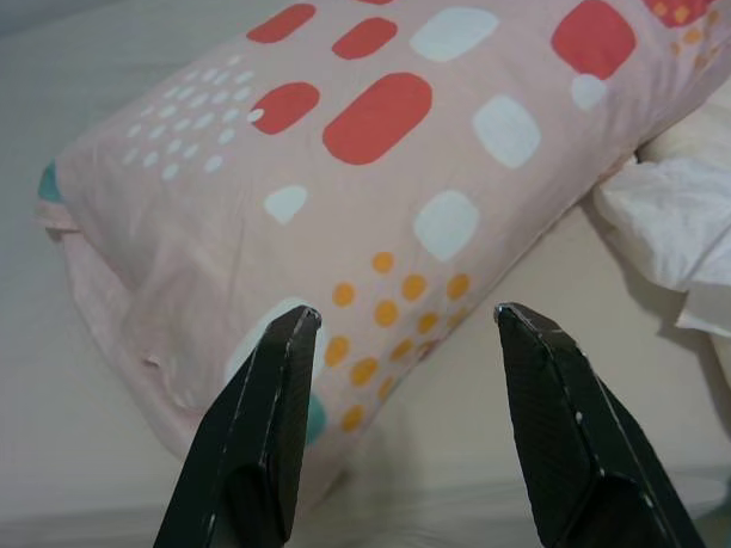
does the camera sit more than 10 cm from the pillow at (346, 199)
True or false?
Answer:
True.
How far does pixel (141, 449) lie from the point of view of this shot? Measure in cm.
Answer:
Roughly 37.7 cm.
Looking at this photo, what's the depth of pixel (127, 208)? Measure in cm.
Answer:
Roughly 34.0 cm.
